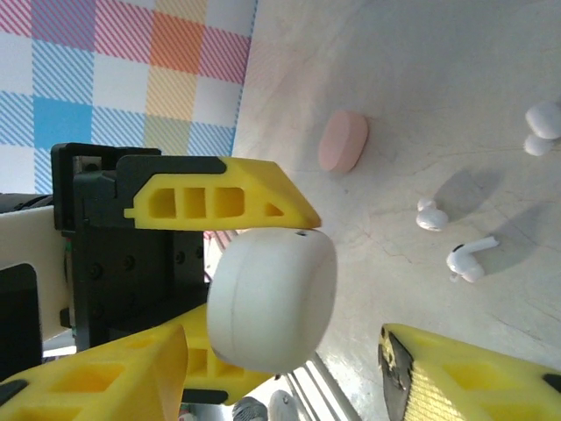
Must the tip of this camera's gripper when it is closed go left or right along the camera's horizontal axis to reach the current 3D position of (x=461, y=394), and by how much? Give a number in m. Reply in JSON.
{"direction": "right", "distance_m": 0.030}

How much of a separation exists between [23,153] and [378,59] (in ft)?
1.966

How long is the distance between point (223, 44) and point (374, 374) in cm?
60.4

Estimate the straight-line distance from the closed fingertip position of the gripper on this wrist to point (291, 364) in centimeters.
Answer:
1.2

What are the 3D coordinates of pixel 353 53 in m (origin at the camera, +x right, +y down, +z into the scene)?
(0.076, -0.156, 0.339)

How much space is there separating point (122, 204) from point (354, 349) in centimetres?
26.4

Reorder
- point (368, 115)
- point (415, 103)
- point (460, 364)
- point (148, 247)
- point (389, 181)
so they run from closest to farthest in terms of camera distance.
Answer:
point (460, 364) → point (148, 247) → point (415, 103) → point (389, 181) → point (368, 115)

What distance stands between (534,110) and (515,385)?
0.177m

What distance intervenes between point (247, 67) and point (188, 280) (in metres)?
0.534

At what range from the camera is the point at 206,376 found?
12.1 centimetres

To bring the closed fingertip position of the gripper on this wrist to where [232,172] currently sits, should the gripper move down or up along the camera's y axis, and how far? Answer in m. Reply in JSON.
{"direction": "up", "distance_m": 0.048}

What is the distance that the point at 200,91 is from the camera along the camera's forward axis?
66.1 centimetres

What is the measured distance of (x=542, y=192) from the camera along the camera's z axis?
183 millimetres

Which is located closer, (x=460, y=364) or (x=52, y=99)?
(x=460, y=364)

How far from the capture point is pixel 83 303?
0.428 ft

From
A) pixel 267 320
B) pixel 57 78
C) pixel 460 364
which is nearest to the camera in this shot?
pixel 460 364

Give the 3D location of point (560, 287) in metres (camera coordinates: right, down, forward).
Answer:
(0.144, 0.038, 0.173)

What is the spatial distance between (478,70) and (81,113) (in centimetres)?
61.1

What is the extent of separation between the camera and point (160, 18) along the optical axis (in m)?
0.592

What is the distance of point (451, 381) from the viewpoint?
6.2cm

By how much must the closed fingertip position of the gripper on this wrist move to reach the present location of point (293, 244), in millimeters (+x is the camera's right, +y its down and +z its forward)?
(3, -26, 9)

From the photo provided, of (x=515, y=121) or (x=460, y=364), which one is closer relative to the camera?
(x=460, y=364)

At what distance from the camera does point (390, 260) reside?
0.280 m

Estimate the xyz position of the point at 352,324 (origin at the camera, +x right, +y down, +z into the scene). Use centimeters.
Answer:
(7.1, 10.5, 31.9)

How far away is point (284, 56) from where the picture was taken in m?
0.482

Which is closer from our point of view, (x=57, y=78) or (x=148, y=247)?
(x=148, y=247)

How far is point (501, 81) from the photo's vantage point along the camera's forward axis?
0.672 feet
